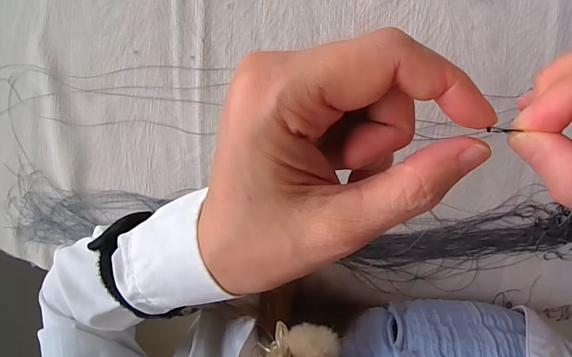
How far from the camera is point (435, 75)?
0.101 metres

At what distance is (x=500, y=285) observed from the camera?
0.867ft

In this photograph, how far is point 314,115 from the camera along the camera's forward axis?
0.107 metres

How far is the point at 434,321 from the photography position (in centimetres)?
22.1

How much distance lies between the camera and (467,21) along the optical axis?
8.23 inches

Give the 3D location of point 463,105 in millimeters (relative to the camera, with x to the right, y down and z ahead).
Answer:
(51, -21, 106)

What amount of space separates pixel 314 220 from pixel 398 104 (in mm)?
45

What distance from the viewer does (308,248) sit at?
0.401 feet

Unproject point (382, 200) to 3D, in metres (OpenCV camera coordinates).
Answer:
(0.028, 0.007, 0.114)

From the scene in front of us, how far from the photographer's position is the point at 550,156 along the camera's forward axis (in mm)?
101

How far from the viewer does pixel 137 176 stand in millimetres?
283

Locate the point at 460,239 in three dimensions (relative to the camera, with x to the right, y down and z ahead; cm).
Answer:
(11.7, 4.6, 25.4)

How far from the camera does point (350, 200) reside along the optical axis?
0.118 metres
